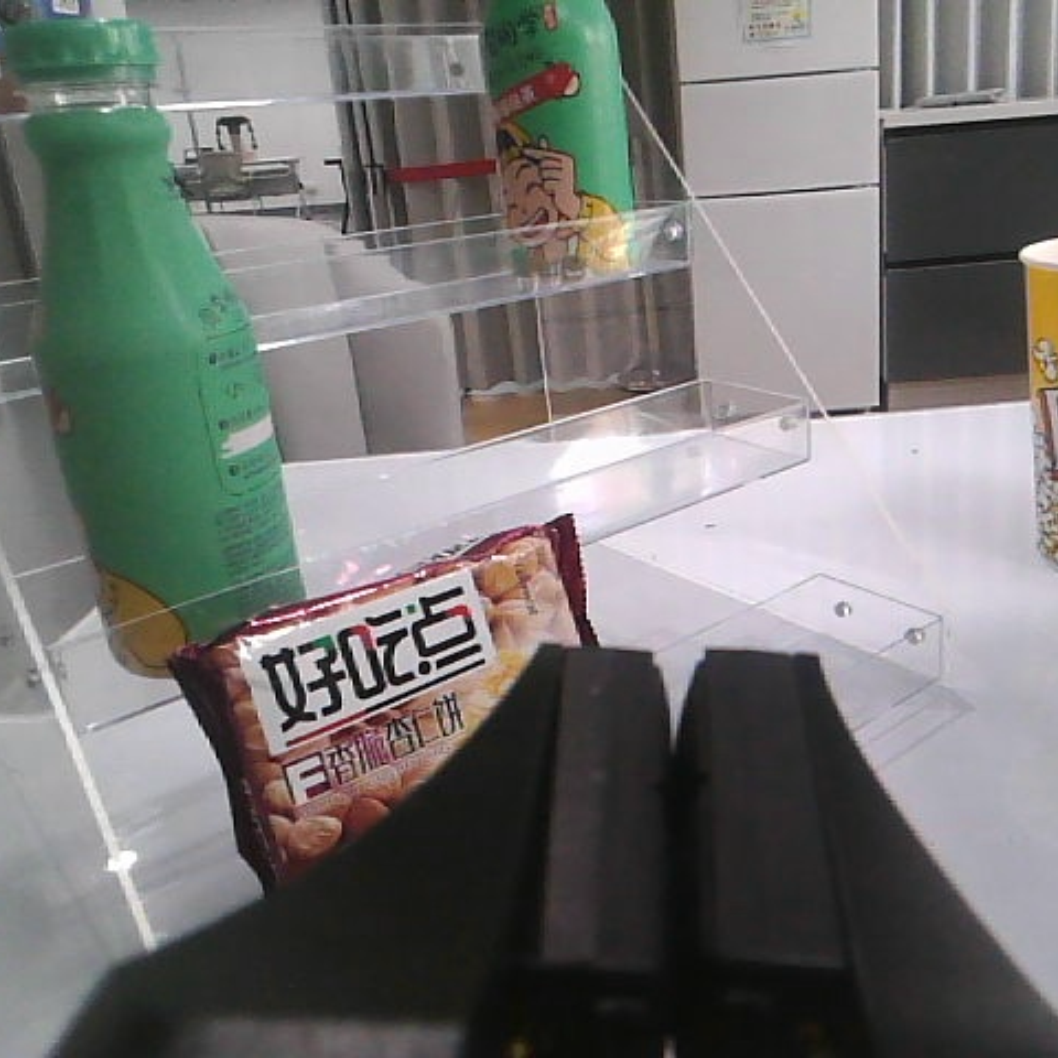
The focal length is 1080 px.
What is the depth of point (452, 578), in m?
0.37
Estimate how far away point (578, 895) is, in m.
0.07
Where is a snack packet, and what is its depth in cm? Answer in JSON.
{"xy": [331, 699], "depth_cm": 33.9}
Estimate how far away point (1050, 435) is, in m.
0.60
